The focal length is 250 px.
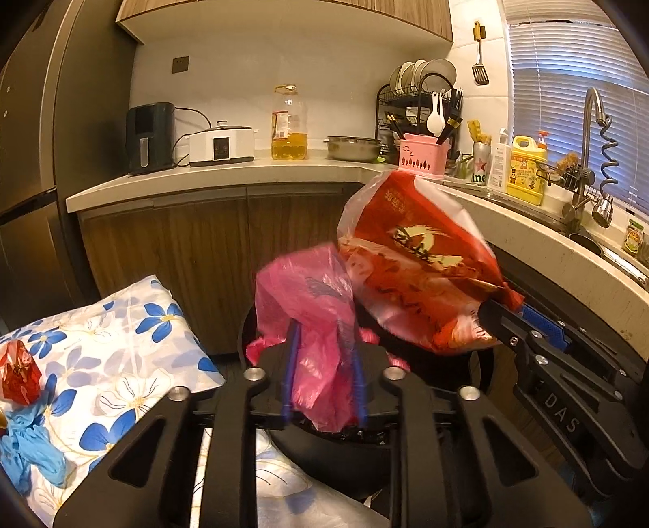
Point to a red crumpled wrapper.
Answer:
[18, 378]

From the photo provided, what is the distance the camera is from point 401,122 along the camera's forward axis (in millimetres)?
1054

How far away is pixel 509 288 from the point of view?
0.119 m

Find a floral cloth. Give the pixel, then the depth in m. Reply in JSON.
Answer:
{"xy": [121, 349], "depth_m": 0.237}

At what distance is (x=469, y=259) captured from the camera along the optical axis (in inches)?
5.15

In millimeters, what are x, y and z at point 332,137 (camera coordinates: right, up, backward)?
(44, 574, -1021)

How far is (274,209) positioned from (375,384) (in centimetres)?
69.9

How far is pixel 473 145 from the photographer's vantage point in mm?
781

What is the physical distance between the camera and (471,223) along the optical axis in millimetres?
132

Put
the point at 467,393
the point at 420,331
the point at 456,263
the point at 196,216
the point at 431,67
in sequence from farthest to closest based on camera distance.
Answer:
the point at 431,67 → the point at 196,216 → the point at 420,331 → the point at 456,263 → the point at 467,393

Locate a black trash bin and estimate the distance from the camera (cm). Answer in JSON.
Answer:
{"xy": [324, 454], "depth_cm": 12.4}

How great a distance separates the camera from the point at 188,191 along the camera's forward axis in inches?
24.43

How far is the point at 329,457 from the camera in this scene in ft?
0.408

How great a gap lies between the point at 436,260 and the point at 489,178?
87.2 centimetres

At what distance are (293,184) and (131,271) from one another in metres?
0.606

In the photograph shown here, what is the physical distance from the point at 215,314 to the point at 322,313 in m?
0.813

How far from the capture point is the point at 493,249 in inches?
12.57

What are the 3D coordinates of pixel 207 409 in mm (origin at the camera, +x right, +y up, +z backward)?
(-37, -47, -66)

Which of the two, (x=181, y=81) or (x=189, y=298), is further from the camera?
(x=181, y=81)

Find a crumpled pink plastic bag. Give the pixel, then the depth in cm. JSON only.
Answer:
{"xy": [308, 308], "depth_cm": 12.0}

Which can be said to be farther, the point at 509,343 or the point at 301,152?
the point at 301,152
